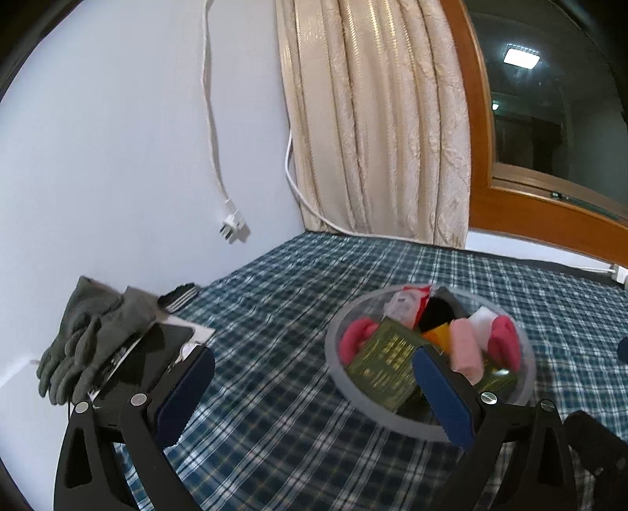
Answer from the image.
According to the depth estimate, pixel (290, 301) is 35.3 cm from the camera.
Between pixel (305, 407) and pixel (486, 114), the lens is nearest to pixel (305, 407).
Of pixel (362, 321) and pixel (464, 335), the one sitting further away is pixel (362, 321).
